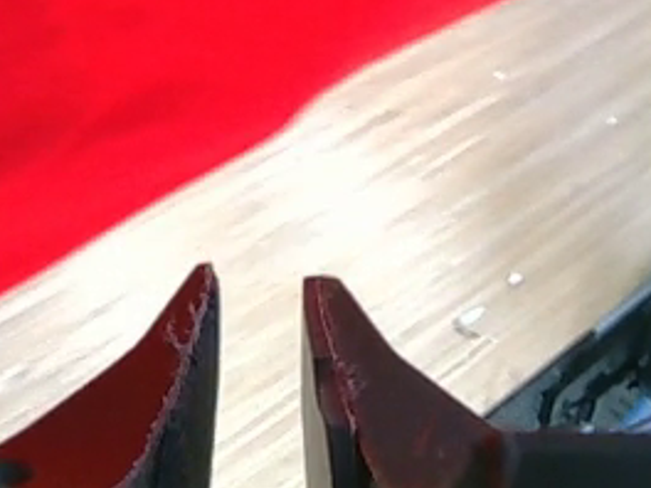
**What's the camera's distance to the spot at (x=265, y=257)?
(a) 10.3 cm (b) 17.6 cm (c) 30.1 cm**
(c)

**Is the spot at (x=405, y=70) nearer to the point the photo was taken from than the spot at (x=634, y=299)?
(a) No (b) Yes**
(b)

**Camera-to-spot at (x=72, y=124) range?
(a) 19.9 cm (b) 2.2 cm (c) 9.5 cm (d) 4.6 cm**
(a)

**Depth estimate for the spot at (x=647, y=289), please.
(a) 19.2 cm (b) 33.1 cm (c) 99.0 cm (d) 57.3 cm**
(d)

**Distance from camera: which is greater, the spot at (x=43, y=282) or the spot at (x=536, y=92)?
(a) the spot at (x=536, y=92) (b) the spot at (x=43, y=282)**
(a)

